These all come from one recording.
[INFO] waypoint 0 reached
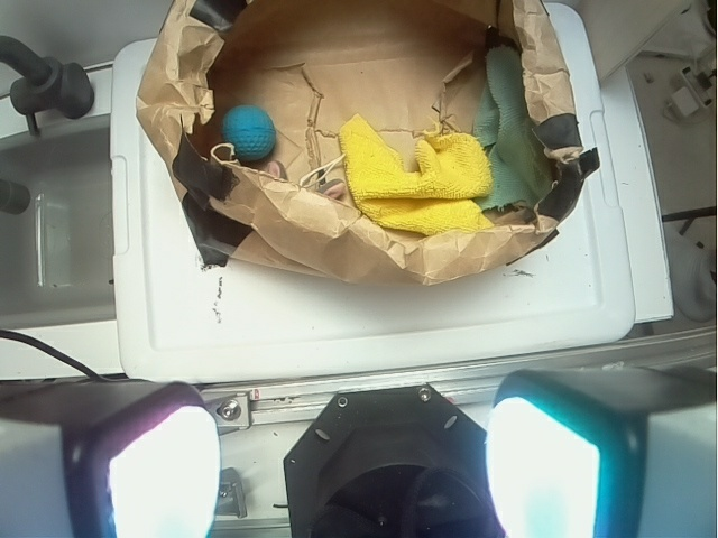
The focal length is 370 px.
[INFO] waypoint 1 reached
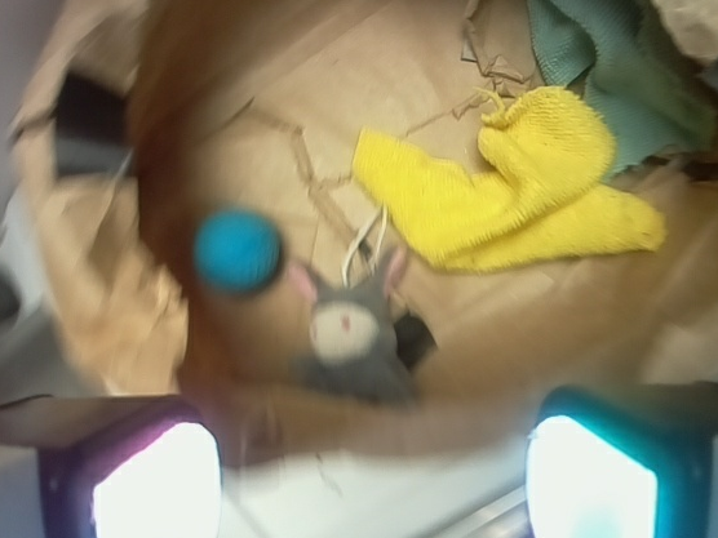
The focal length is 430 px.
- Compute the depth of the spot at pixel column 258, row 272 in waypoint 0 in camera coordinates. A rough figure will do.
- about 27 centimetres
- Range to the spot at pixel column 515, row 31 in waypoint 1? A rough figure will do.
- about 20 centimetres
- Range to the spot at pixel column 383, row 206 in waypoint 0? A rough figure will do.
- about 26 centimetres
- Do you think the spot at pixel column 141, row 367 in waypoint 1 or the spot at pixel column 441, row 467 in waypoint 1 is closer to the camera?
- the spot at pixel column 141, row 367 in waypoint 1
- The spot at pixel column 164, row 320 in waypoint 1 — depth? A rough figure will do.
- about 13 centimetres
